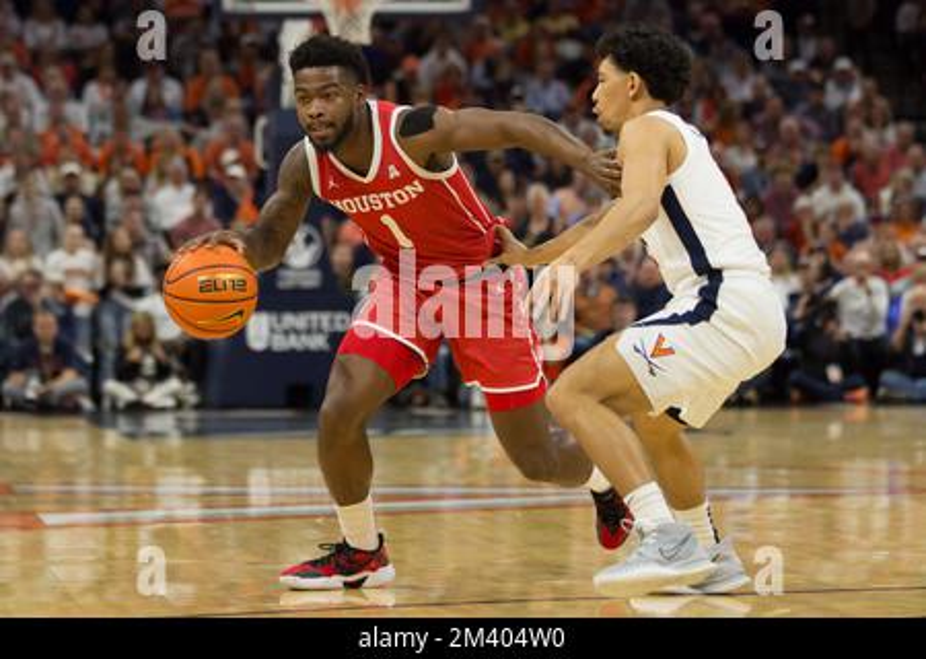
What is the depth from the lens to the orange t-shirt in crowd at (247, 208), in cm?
1400.0
